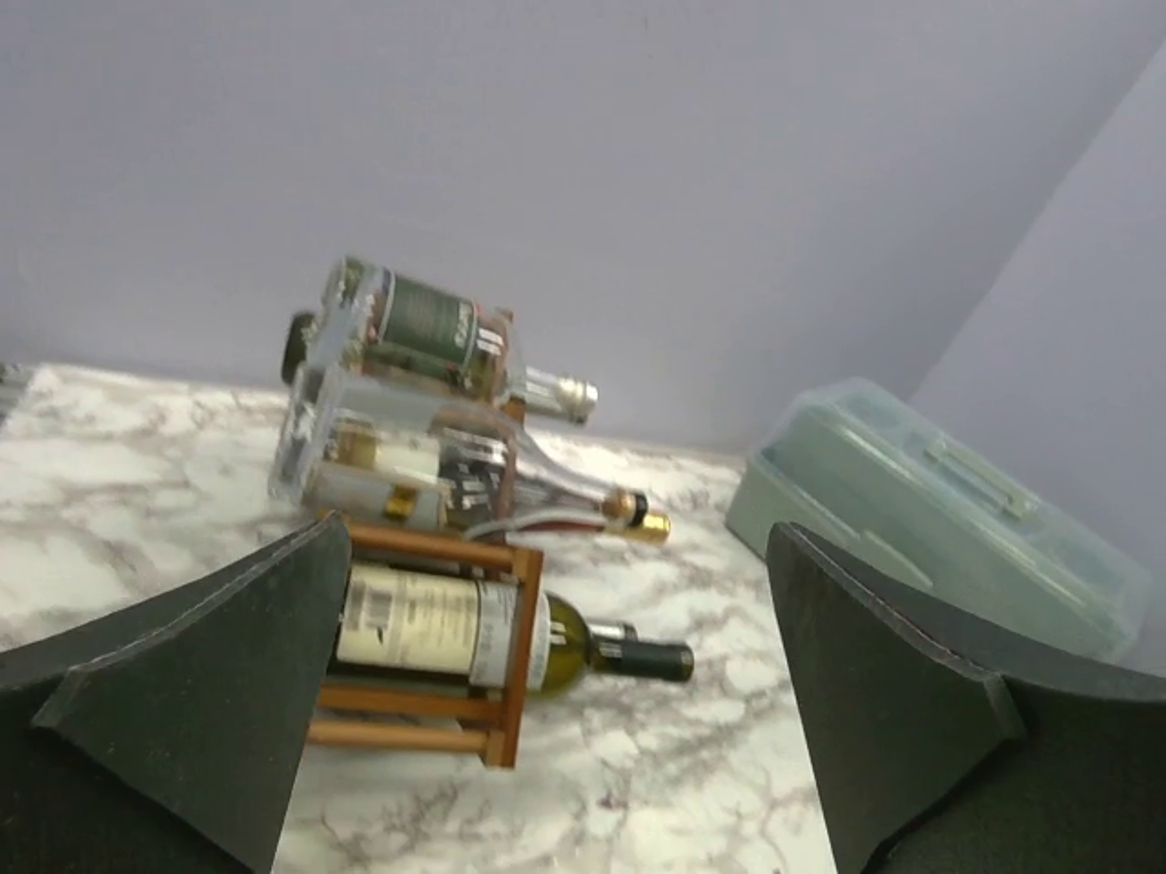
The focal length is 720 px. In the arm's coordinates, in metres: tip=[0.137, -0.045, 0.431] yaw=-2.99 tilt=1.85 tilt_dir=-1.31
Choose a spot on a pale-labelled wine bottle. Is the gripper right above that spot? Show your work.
Pale-labelled wine bottle: at (414, 627)
Going straight down, the gripper lands: below the image
Gap right in the image ≈ -0.013 m
Gap up in the image ≈ 0.178 m
Image right, in the arm's axes = (cos(yaw), sin(yaw)) = (cos(-2.99), sin(-2.99)) = (-0.989, -0.151)
Image up, in the arm's axes = (-sin(yaw), cos(yaw)) = (0.151, -0.989)
Move = gap right × image right + gap up × image up = -0.013 × (-0.989, -0.151) + 0.178 × (0.151, -0.989) = (0.040, -0.174) m
New position = tip + move = (0.137, -0.045) + (0.040, -0.174) = (0.177, -0.219) m
Length of the move = √(0.040² + (-0.174)²) = 0.179 m
Lined up (within 0.02 m)? 0.179 ≥ 0.02, so no
